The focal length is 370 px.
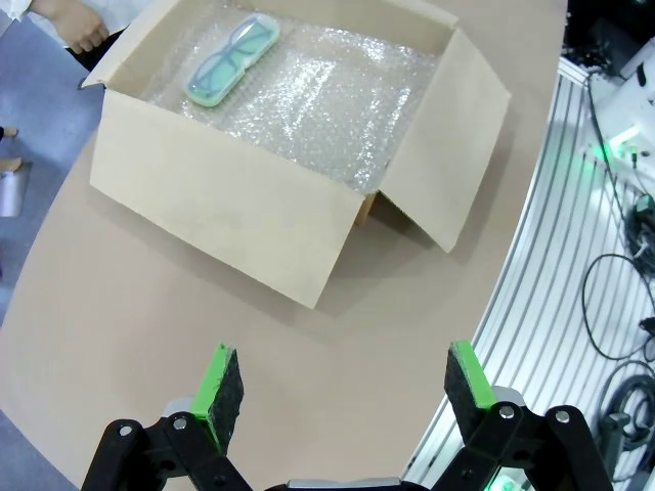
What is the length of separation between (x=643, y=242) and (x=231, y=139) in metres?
0.739

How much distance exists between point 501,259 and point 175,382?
41.4 cm

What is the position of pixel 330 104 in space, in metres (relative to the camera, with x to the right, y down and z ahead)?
(0.004, -0.185, 0.446)

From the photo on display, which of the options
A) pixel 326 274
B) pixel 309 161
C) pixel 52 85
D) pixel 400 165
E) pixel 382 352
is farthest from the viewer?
pixel 52 85

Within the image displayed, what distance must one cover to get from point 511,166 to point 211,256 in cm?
39.5

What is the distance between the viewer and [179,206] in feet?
1.265

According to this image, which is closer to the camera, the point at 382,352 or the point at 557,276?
the point at 382,352

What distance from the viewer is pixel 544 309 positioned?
0.538m

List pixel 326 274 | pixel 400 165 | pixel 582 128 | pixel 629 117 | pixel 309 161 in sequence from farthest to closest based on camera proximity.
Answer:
pixel 582 128
pixel 629 117
pixel 309 161
pixel 326 274
pixel 400 165

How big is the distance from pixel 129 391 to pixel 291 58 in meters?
0.483

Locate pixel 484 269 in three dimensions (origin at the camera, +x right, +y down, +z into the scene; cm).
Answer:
(18.6, 2.2, 41.2)

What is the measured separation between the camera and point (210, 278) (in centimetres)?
41.5

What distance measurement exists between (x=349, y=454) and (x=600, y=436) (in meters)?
0.477

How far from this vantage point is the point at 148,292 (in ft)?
1.354

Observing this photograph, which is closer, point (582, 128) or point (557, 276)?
point (557, 276)

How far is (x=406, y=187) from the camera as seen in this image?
33.7 cm

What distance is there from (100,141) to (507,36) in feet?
2.045

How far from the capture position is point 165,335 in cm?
40.2

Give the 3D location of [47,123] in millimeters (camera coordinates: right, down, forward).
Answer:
(-1543, -706, 1546)

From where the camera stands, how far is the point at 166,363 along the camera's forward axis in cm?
39.5

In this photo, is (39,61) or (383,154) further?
(39,61)

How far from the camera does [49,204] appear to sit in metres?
1.454

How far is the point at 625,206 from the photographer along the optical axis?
1.887 feet
